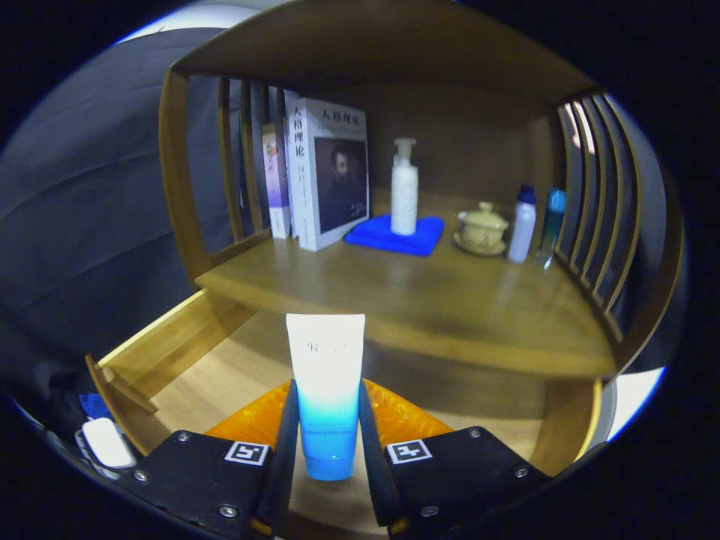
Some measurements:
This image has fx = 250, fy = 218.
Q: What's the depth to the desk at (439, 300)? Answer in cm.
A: 25.5 cm
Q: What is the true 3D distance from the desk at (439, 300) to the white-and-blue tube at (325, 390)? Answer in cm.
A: 17.7 cm
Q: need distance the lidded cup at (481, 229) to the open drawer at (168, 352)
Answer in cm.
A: 50.1 cm
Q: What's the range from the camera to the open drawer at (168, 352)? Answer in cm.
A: 24.1 cm
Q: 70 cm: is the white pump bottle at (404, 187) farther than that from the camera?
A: No
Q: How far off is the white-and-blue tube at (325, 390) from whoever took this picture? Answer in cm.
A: 11.8 cm
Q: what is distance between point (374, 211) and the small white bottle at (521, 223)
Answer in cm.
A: 31.6 cm
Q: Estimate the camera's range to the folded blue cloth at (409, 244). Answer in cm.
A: 37.1 cm
